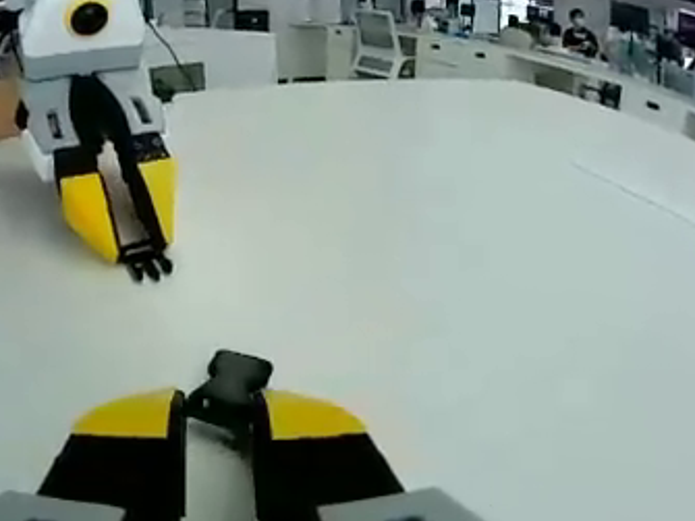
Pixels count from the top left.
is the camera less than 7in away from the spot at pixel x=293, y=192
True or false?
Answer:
False
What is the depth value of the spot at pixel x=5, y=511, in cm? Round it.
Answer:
About 5cm.
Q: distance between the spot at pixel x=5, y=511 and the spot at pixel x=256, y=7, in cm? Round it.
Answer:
Around 528cm.
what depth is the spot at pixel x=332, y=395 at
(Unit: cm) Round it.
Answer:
Somewhere near 15cm.
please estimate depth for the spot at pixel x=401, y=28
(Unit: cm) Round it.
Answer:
330cm.
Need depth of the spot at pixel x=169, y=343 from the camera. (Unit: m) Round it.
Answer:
The camera is 0.16m from the spot at pixel x=169, y=343.
